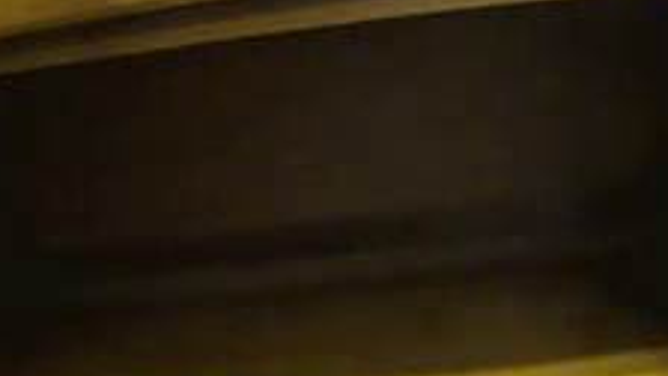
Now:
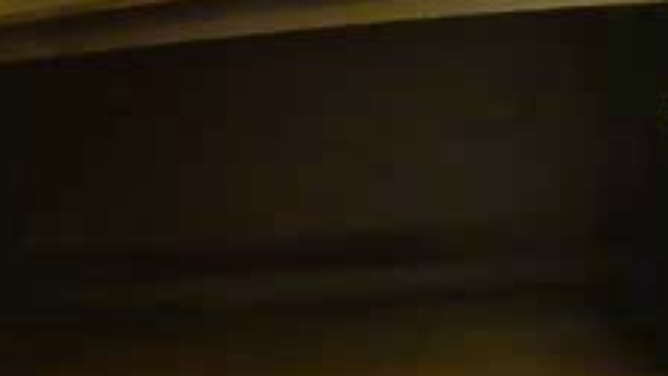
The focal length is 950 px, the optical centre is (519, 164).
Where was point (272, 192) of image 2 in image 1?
[281, 182]
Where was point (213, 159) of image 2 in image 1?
[220, 152]
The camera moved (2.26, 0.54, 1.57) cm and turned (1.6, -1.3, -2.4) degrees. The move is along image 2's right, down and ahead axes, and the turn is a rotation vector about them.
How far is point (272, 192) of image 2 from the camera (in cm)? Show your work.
In image 1: (281, 182)
Lens distortion: small
Without the rotation = (281, 182) rotated by (-1.6, 1.3, 2.4) degrees = (303, 199)
Disparity in x = 303 - 272 = 31 px
Pixels from centre = 303 - 519 = -216 px
Depth = (focal length * move right - pixels from centre * move ahead) / disparity = (950 * 2.26 - (-216) * 1.57) / 31 = (2147 - (-339.12)) / 31 = 2486.12 / 31 = 80.2 cm
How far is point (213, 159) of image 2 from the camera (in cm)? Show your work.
In image 1: (220, 152)
Lens distortion: too large to triangulate
Depth by eye ≈ 79.9 cm
